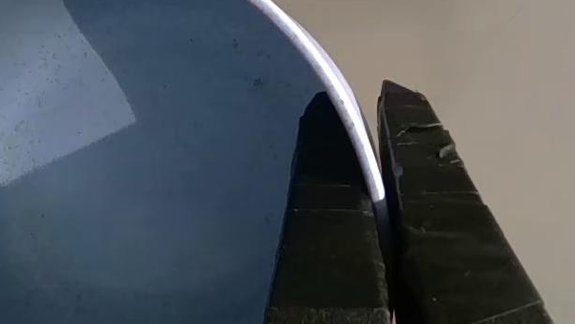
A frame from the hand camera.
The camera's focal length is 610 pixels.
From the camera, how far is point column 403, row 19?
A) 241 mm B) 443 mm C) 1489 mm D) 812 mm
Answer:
A) 241 mm
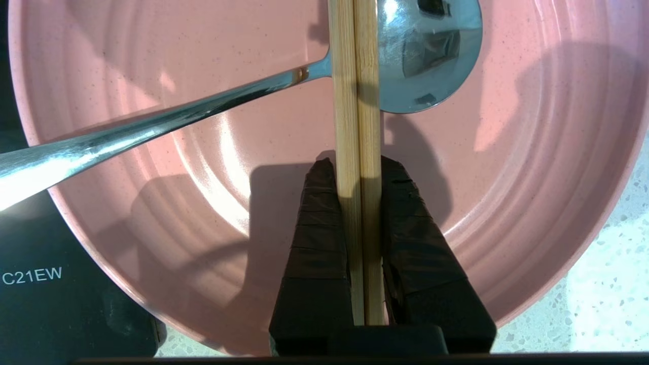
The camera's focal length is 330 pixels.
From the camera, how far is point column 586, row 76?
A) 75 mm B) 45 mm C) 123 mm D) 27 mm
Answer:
C) 123 mm
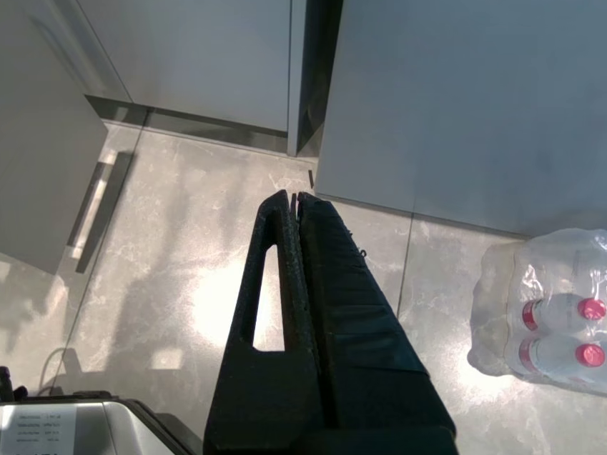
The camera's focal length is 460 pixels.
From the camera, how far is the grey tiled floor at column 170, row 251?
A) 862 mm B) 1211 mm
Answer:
A) 862 mm
